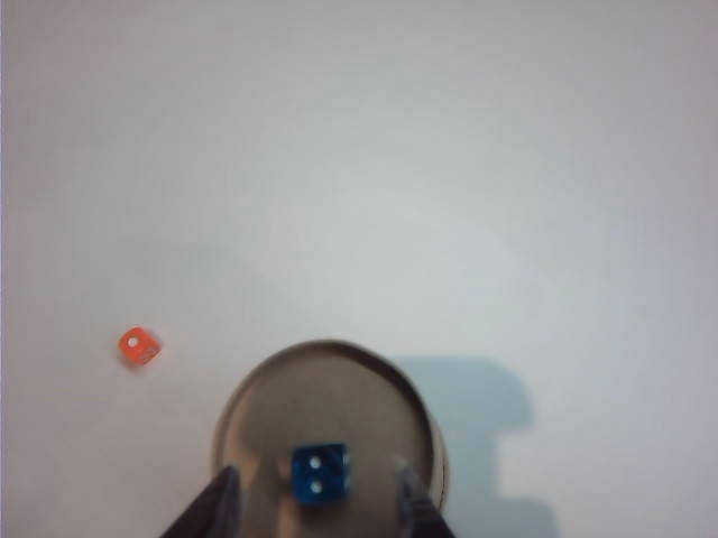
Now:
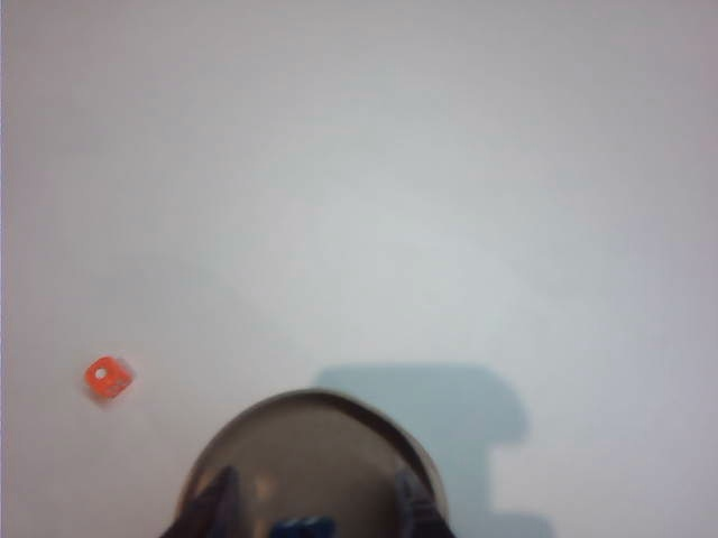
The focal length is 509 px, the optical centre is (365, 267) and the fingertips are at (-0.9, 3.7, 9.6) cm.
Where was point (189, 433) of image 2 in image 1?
[213, 394]
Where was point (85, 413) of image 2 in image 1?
[119, 377]
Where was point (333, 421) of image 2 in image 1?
[347, 369]
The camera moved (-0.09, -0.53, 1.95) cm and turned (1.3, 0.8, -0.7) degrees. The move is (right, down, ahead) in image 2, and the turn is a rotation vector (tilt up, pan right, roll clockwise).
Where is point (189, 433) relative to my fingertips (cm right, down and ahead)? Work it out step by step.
Match in image 1: (213, 394)
Lens distortion: small
Corrected for the turn = (213, 394) rotated by (-1.3, -0.8, 0.7) degrees = (203, 405)
Shift in y = 405 - 433 = -28 px
Pixels from centre = 405 - 267 = 138 px
Depth = (focal length × move down - pixels from centre × move ahead) / shift = (509 × (-0.53) - 138 × 1.95) / (-28) = (-269.77 - 269.1) / (-28) = -538.87 / (-28) = 19.2 cm
Right of the camera = (x - centre x) × depth / focal length = (189 - 365) × 19.2 / 509 = -6.6 cm
Down from the camera = (y - centre y) × depth / focal length = (433 - 267) × 19.2 / 509 = 6.3 cm
From the fingertips = (right, down, depth) - fingertips = (-6.6, 6.3, 19.2) - (-0.9, 3.7, 9.6) = (-5.7, 2.6, 9.6) cm
Is that point where the fingertips would close? no
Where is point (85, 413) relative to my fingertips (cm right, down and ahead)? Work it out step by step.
Match in image 1: (119, 377)
Lens distortion: small
Corrected for the turn = (119, 377) rotated by (-1.3, -0.8, 0.7) degrees = (107, 387)
Shift in y = 387 - 413 = -26 px
Pixels from centre = 387 - 267 = 120 px
Depth = (focal length × move down - pixels from centre × move ahead) / shift = (509 × (-0.53) - 120 × 1.95) / (-26) = (-269.77 - 234) / (-26) = -503.77 / (-26) = 19.4 cm
Right of the camera = (x - centre x) × depth / focal length = (85 - 365) × 19.4 / 509 = -10.7 cm
Down from the camera = (y - centre y) × depth / focal length = (413 - 267) × 19.4 / 509 = 5.6 cm
From the fingertips = (right, down, depth) - fingertips = (-10.7, 5.6, 19.4) - (-0.9, 3.7, 9.6) = (-9.8, 1.9, 9.8) cm
Is that point where the fingertips would close? no
